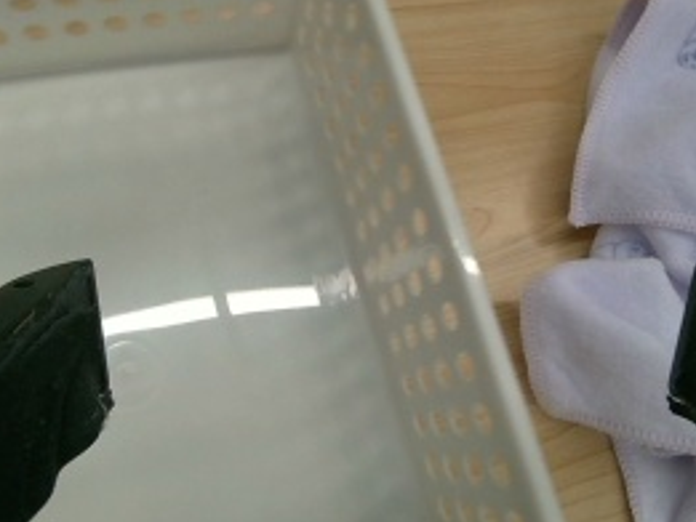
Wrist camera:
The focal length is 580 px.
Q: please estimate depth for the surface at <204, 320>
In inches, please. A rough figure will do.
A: around 9 in
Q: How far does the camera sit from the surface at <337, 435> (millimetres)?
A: around 220 mm
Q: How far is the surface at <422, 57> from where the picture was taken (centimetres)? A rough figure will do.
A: around 28 cm
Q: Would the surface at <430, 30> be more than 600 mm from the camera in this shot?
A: no
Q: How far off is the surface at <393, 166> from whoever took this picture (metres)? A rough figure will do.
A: around 0.19 m
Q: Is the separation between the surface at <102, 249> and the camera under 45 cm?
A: yes
